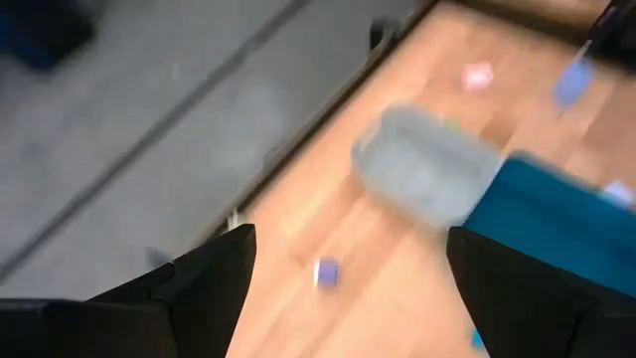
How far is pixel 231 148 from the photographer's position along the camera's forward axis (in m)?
1.66

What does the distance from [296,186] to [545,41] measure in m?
0.58

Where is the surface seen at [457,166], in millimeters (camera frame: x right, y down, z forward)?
(232, -27, 544)

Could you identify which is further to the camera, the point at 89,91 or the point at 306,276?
the point at 89,91

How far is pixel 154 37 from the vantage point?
2.13 m

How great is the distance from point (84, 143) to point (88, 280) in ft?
2.65

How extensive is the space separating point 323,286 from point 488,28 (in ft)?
2.08

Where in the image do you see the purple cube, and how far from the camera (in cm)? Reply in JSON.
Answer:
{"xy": [326, 272], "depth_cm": 49.1}

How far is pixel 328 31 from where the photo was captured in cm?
195.5

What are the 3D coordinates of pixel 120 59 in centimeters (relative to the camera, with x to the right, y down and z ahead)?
(-130.1, -80.0, 207.1)

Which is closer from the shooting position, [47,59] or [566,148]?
[566,148]

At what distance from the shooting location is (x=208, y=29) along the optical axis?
82.63 inches

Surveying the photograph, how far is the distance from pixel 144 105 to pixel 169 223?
2.590 ft

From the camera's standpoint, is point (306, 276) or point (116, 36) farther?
point (116, 36)

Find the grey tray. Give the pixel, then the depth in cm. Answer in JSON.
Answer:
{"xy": [425, 176], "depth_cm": 54.6}

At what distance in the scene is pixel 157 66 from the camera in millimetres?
1998

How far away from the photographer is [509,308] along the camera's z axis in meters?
0.08

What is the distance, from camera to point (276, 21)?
2046mm

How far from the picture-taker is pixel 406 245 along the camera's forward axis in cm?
49.8
